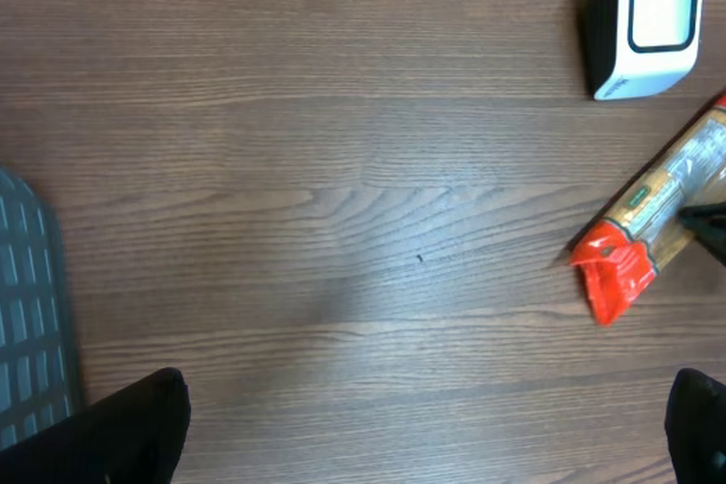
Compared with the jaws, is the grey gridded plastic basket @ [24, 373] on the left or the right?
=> left
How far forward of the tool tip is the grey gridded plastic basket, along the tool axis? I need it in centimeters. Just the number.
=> 14.4
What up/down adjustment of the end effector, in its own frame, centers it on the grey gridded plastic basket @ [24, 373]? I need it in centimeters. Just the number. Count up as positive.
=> -13.1
